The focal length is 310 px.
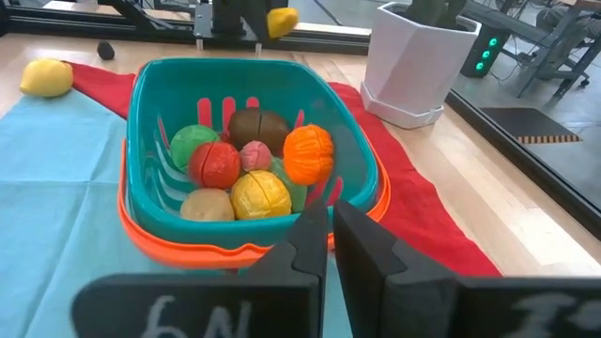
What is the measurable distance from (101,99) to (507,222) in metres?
0.50

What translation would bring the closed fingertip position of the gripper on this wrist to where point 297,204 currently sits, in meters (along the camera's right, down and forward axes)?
(-0.014, 0.015, 0.171)

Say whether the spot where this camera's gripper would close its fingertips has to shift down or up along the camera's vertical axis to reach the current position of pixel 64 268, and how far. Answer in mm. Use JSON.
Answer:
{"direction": "down", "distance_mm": 54}

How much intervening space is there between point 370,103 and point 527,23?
3763 mm

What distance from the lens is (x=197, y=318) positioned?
1.36 inches

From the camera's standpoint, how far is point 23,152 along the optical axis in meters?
0.29

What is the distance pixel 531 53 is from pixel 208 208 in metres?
4.10

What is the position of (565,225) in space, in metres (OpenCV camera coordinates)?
(0.301, 0.066, 0.343)

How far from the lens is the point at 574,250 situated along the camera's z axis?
315 millimetres

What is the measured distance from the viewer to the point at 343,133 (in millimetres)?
251

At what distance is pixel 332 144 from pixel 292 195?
0.196ft

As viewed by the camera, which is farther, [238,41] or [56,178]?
[238,41]

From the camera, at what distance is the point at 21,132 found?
0.32m

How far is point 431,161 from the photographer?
0.40 metres

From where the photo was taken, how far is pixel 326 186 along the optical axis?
0.899ft

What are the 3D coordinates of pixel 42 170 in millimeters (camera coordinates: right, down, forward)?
(-241, 3, 282)

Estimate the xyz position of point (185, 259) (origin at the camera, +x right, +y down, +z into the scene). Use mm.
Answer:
(-58, 47, 153)

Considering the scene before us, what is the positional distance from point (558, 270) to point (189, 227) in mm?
342

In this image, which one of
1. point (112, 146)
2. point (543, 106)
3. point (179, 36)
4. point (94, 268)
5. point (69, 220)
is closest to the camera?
point (94, 268)

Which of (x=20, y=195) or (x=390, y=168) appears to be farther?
(x=390, y=168)

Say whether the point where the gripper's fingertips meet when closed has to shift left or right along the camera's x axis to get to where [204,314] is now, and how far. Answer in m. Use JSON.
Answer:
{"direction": "left", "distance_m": 0.021}

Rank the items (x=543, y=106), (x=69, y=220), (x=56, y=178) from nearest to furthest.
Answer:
(x=69, y=220) < (x=56, y=178) < (x=543, y=106)

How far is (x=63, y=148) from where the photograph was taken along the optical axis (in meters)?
0.31

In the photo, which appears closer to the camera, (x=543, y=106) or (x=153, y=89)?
(x=153, y=89)

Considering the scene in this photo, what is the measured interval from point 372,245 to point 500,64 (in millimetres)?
4301

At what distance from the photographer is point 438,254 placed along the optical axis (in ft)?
0.91

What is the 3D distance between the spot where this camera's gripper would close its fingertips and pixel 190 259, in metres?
0.09
